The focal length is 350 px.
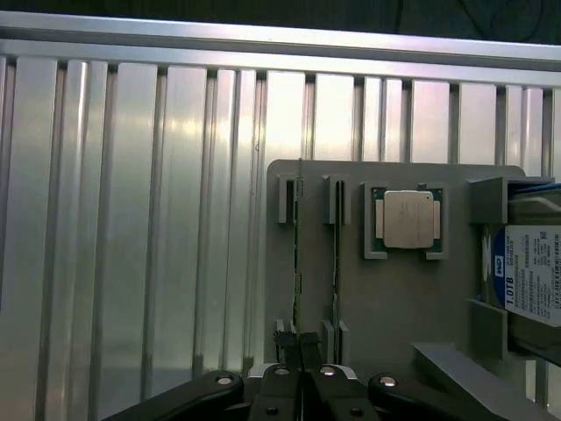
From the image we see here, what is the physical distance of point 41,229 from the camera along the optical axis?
0.267m

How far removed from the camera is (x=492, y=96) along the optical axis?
0.284 m

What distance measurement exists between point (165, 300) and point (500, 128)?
308mm

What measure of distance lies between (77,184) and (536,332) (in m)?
0.338

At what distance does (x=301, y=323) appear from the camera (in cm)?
26.5

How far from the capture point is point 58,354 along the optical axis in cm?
26.5

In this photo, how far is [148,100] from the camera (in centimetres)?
27.4

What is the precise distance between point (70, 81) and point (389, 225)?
27.4 cm

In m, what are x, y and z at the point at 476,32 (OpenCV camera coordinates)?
(0.668, -0.618, 1.160)

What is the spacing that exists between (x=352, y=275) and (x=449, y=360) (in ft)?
0.288

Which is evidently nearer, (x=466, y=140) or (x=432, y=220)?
(x=432, y=220)

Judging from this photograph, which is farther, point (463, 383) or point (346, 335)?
point (346, 335)

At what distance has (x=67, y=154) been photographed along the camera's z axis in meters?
0.270

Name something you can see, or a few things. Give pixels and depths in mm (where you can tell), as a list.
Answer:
- ram (297, 254)
- square silver processor chip (408, 219): 257 mm
- grey holder (394, 306): 268 mm
- ribbed metal table (132, 219): 270 mm
- hard drive (531, 281): 216 mm

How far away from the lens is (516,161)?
28.2 centimetres

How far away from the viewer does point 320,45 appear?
280 millimetres

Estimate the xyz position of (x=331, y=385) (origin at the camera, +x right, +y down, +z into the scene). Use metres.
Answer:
(0.015, 0.050, 0.100)

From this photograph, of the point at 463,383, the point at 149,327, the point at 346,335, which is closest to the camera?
the point at 463,383
